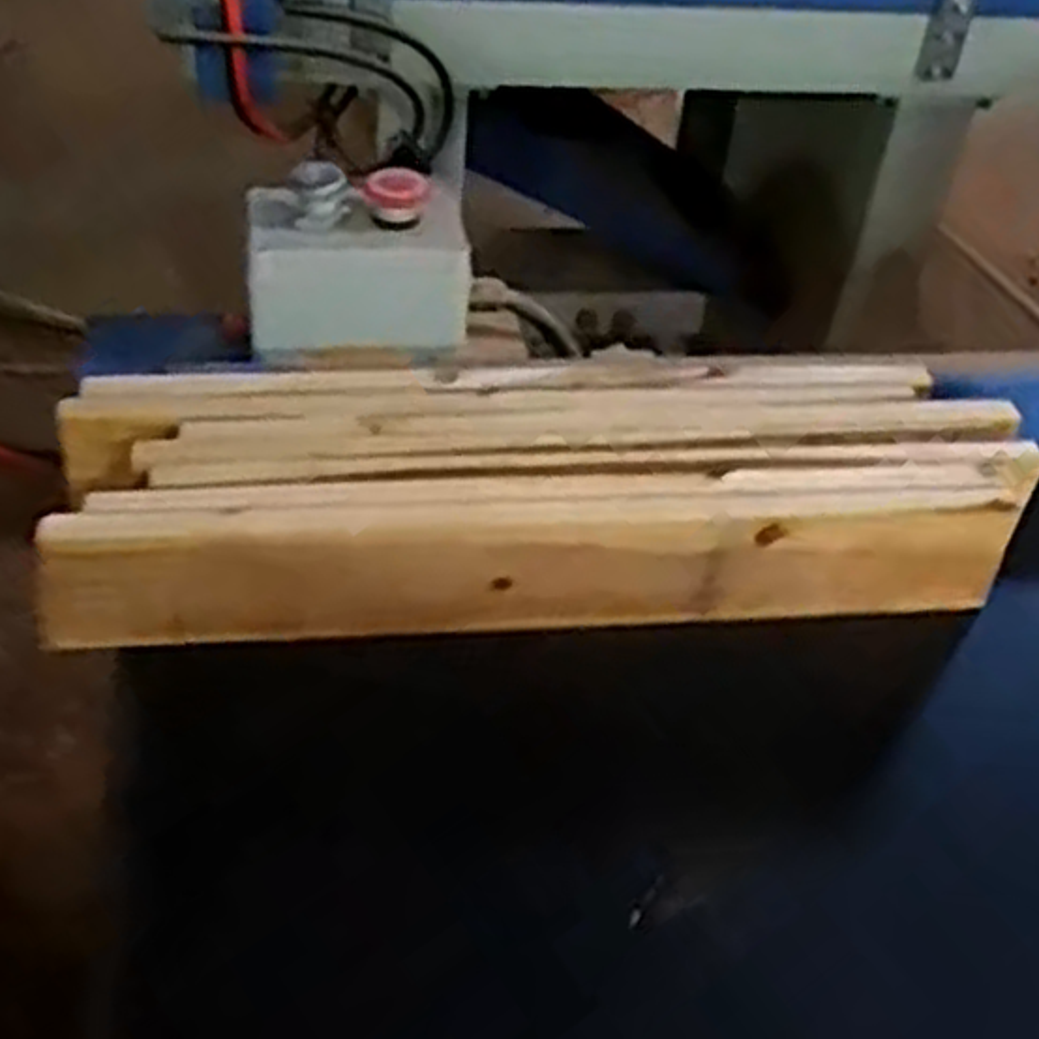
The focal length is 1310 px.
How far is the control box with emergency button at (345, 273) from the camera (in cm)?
76.2
